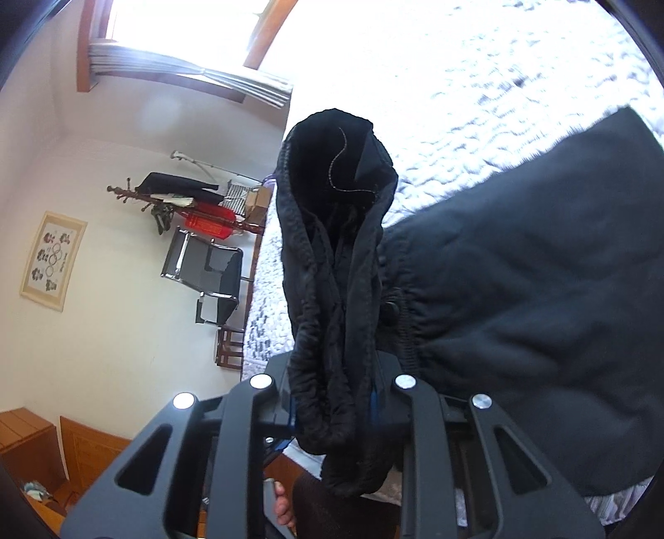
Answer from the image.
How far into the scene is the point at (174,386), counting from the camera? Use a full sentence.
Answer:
From the lens, the point at (174,386) is about 1.74 metres away.
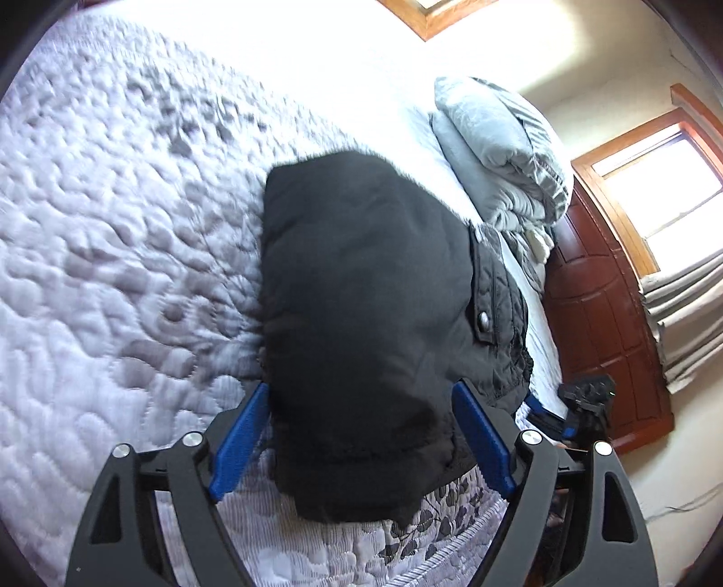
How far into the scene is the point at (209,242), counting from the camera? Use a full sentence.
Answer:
From the lens, the point at (209,242) is about 0.15 metres away.
